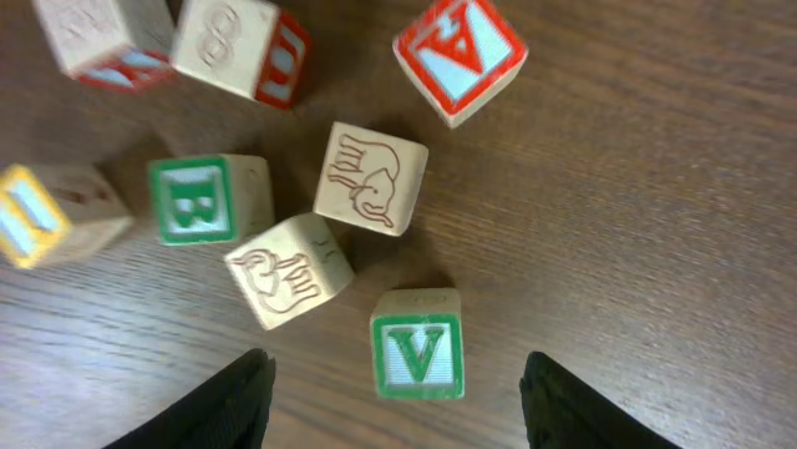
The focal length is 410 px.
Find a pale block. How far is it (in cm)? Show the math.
Pixel: (375, 162)
Opposite edges: (324, 167), (417, 193)
Size in the image = √((417 - 324)² + (193 - 167)²) = 97 px
True size ≈ 3.2 cm
Distance from the camera = focal length · true size / size in the image = 410 · 3.2 / 97 = 13.5 cm
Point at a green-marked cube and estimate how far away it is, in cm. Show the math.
Pixel: (416, 326)
Opposite edges: (415, 289), (419, 398)
Size in the image = √((419 - 415)² + (398 - 289)²) = 109 px
True size ≈ 3.8 cm
Distance from the camera = focal length · true size / size in the image = 410 · 3.8 / 109 = 14.3 cm
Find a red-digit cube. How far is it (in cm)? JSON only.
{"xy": [461, 50], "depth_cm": 12.1}
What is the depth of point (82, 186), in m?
0.163
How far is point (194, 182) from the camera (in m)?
0.139
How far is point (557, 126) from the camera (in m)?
0.149
